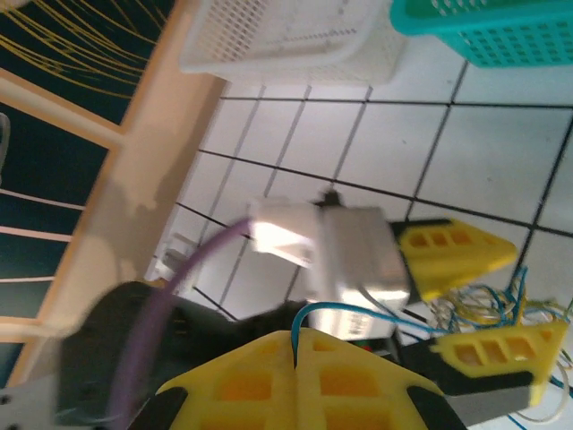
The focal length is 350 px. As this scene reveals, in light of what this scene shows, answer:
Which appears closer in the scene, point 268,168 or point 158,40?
point 268,168

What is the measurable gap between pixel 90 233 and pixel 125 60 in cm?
29.5

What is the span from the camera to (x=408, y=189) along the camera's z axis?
0.344 m

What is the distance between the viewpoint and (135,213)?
2.124 feet

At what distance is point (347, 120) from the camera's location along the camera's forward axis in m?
0.419

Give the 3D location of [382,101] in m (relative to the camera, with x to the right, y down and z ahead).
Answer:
(0.108, -0.131, 0.395)

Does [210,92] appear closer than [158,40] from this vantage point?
No

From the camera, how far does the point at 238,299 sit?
450 mm

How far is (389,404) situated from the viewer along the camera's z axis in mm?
58

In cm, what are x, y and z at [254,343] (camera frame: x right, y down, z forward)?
(-0.7, 2.9, 8.2)

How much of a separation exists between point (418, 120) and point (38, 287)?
617 mm

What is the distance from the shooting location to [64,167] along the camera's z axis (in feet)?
1.820

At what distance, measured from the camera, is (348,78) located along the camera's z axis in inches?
15.11

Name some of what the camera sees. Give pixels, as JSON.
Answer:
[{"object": "blue strand", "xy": [356, 309]}]

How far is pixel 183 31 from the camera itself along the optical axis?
24.52 inches

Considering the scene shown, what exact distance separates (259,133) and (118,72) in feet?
0.869

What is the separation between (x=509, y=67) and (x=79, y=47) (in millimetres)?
571

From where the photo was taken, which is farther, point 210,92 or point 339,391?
point 210,92
